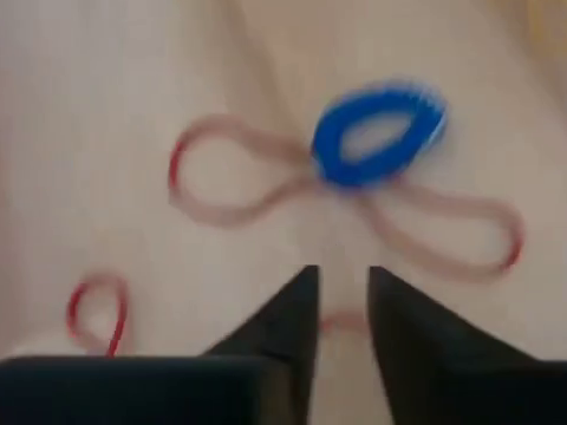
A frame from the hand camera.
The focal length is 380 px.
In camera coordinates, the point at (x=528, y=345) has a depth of 13.1 cm.
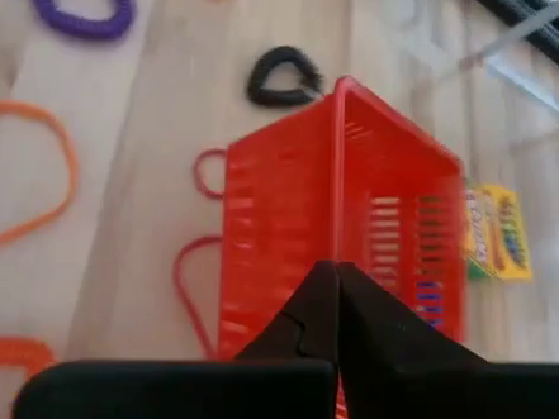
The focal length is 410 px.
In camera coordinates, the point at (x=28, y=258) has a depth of 16.8 cm.
